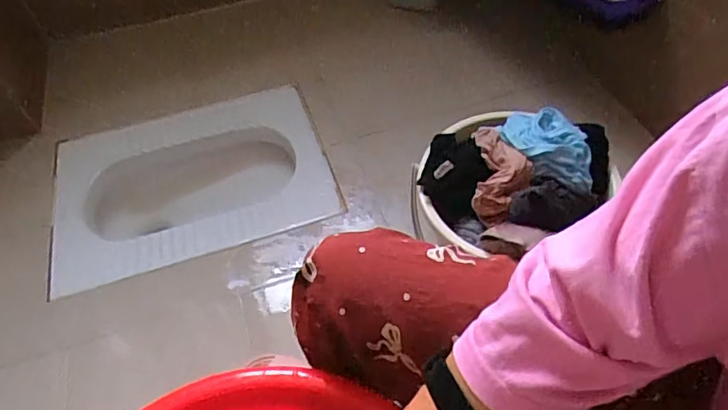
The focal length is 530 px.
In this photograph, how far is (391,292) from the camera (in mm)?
420

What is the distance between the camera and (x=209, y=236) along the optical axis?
106.2cm

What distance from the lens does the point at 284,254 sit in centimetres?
96.9

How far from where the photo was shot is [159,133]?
119.7cm

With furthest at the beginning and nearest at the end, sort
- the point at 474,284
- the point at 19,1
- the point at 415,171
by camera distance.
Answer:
the point at 19,1
the point at 415,171
the point at 474,284

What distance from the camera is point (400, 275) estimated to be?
0.42 m

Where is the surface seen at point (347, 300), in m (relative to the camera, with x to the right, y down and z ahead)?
(-0.013, 0.077, 0.429)

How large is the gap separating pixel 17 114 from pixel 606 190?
115.4 centimetres

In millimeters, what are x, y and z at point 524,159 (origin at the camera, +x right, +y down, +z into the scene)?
(213, -61, 706)

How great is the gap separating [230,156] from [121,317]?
42.2cm

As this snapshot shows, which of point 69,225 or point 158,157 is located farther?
point 158,157

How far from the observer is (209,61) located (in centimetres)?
123.6

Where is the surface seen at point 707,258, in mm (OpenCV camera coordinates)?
(156, 24, 241)

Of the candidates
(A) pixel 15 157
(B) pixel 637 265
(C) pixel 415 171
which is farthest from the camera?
(A) pixel 15 157

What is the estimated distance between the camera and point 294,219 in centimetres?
107.4

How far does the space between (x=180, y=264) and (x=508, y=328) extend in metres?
0.79

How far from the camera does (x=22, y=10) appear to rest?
3.405ft

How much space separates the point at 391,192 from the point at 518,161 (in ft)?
1.19

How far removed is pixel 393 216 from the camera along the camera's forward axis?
1031 mm

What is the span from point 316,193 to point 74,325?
0.49m

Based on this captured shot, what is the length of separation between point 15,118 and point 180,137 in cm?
33.4

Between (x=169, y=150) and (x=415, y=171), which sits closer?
(x=415, y=171)
